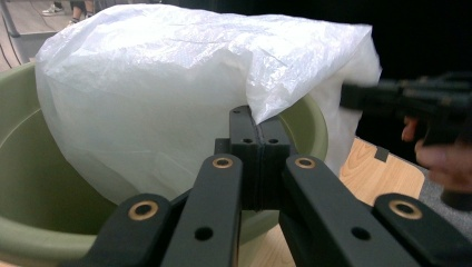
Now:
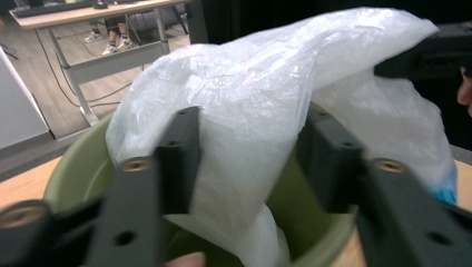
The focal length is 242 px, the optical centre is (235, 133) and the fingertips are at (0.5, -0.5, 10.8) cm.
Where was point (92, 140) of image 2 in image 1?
[11, 84]
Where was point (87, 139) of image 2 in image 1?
[4, 80]
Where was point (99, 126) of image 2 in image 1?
[23, 69]
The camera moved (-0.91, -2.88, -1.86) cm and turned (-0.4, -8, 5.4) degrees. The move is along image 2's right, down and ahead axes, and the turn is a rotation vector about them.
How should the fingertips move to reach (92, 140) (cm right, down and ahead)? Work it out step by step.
In image 1: (11, 84)
Lens distortion: small
With the camera's turn undone = (11, 84) rotated by (0.4, 8, -5.4) degrees = (64, 105)
Parallax in y = 105 - 140 = -35 px
Pixels from centre = 105 - 133 = -28 px
Depth = (focal length · move down - pixels from centre · move ahead) / parallax = (242 · (-2.88) - (-28) · (-1.86)) / (-35) = (-696.96 - 52.08) / (-35) = -749.04 / (-35) = 21.4 cm
Right of the camera = (x - centre x) · depth / focal length = (92 - 235) · 21.4 / 242 = -12.6 cm
Down from the camera = (y - centre y) · depth / focal length = (140 - 133) · 21.4 / 242 = 0.6 cm
Offset = (right, down, depth) - fingertips = (-12.6, 0.6, 21.4) - (0.5, -0.5, 10.8) = (-13.1, 1.1, 10.6) cm
Between the fingers? no
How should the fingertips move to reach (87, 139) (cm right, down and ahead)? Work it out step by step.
In image 1: (4, 80)
Lens distortion: small
With the camera's turn undone = (4, 80) rotated by (0.4, 8, -5.4) degrees = (58, 102)
Parallax in y = 102 - 139 = -37 px
Pixels from centre = 102 - 133 = -31 px
Depth = (focal length · move down - pixels from centre · move ahead) / parallax = (242 · (-2.88) - (-31) · (-1.86)) / (-37) = (-696.96 - 57.66) / (-37) = -754.62 / (-37) = 20.4 cm
Right of the camera = (x - centre x) · depth / focal length = (87 - 235) · 20.4 / 242 = -12.5 cm
Down from the camera = (y - centre y) · depth / focal length = (139 - 133) · 20.4 / 242 = 0.5 cm
Offset = (right, down, depth) - fingertips = (-12.5, 0.5, 20.4) - (0.5, -0.5, 10.8) = (-13.0, 1.0, 9.6) cm
Between the fingers? no
